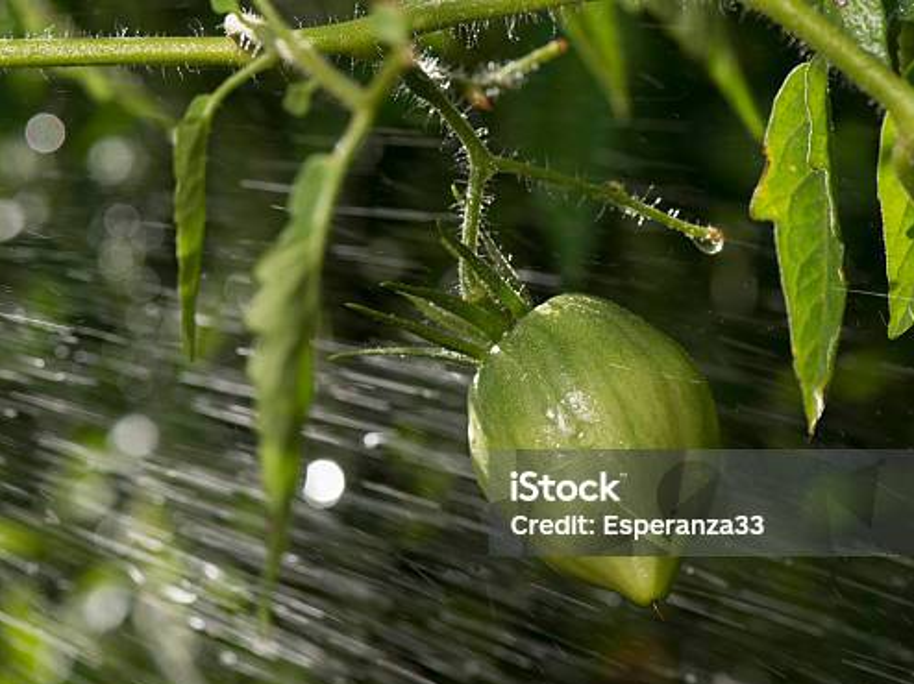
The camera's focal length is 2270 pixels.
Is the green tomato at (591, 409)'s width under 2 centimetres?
nope
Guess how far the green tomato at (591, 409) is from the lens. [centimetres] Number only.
44.9
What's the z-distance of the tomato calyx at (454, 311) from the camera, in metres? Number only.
0.475
